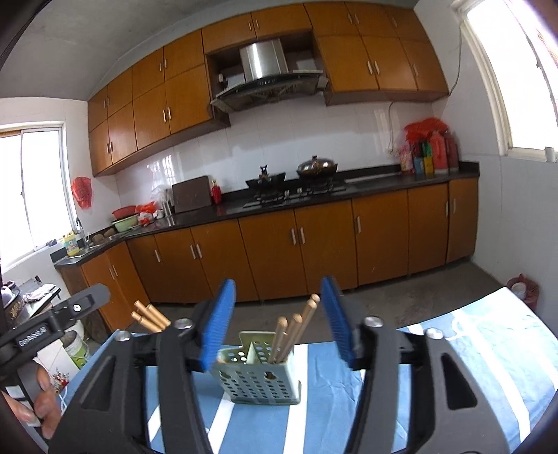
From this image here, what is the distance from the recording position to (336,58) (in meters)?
1.231

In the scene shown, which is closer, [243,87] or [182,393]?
[182,393]

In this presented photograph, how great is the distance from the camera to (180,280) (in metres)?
1.666

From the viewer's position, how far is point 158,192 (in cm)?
200.0

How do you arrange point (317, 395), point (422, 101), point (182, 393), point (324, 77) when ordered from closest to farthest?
point (182, 393) < point (317, 395) < point (324, 77) < point (422, 101)

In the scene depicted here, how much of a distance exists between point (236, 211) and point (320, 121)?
1.095 m

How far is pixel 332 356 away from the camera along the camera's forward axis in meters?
0.379

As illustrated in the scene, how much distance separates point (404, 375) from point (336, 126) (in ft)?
6.198

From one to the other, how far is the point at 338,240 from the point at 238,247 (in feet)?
2.306

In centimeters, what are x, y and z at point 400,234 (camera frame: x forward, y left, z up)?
(136.1, -86.9, -5.7)

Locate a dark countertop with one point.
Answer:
[384,182]

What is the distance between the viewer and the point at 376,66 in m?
1.204

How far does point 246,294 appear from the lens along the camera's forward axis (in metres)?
1.627

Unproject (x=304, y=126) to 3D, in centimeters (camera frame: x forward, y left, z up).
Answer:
(176.4, -22.6, 89.4)

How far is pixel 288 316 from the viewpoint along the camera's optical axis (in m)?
1.466

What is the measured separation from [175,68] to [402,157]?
2180 millimetres

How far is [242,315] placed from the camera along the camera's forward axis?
1.576 meters
